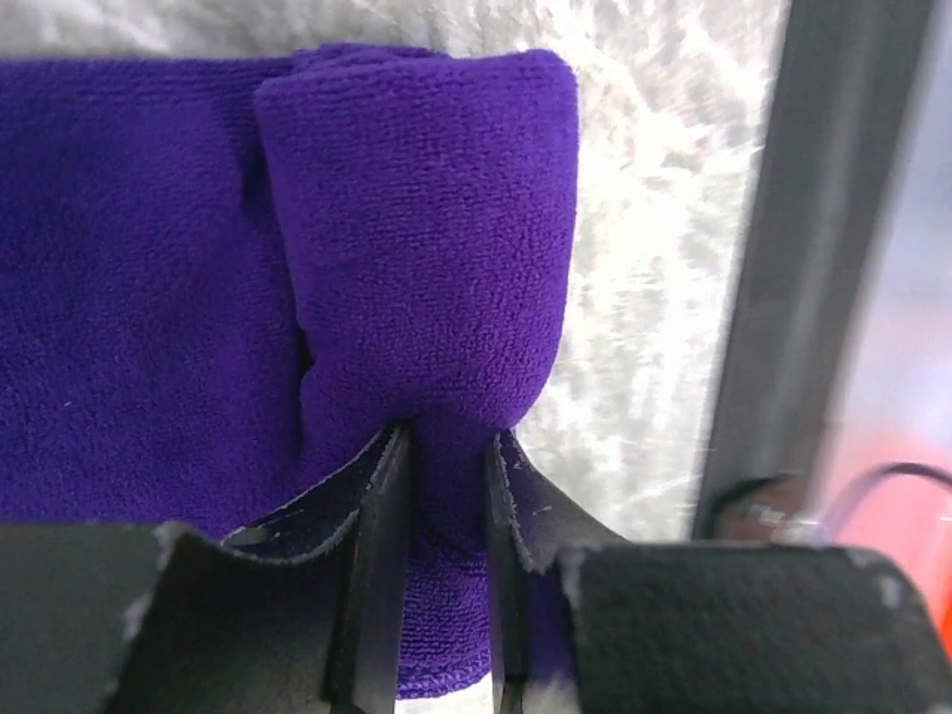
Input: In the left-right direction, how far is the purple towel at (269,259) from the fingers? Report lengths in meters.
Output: That's 0.041 m to the left.
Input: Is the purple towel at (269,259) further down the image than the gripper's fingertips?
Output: No.
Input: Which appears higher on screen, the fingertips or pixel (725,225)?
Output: In the photo, pixel (725,225) appears higher than the fingertips.
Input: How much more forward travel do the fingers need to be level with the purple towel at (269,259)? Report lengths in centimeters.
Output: That'd be 2.1 cm.
